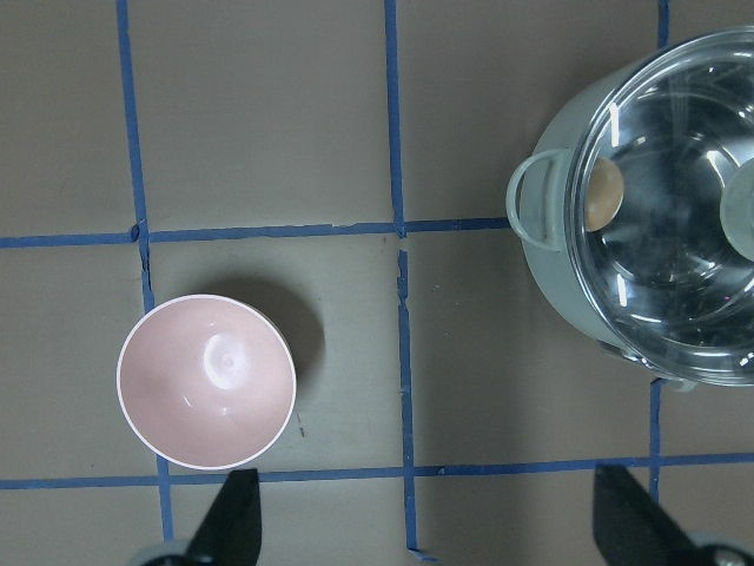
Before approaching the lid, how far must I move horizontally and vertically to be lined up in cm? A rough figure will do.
right: 23 cm, up: 9 cm
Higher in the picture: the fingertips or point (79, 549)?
the fingertips
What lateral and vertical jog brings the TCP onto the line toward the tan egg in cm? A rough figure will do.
right: 16 cm, up: 10 cm
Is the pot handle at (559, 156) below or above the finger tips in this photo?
above
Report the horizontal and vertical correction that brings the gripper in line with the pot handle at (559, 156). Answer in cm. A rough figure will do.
right: 11 cm, up: 12 cm
